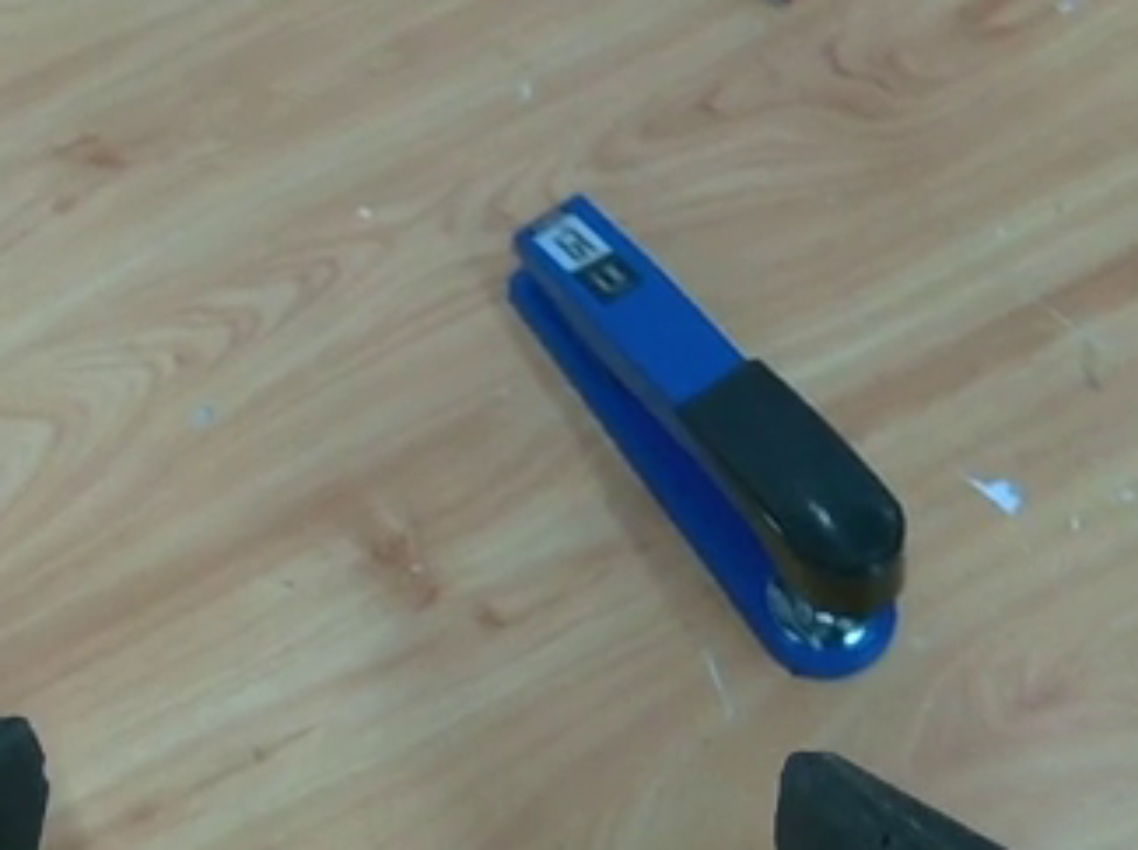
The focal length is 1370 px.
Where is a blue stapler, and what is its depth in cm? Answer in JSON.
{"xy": [789, 515], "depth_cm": 31.9}
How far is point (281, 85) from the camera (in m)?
0.453
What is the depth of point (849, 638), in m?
0.365
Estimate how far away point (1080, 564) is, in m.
0.367
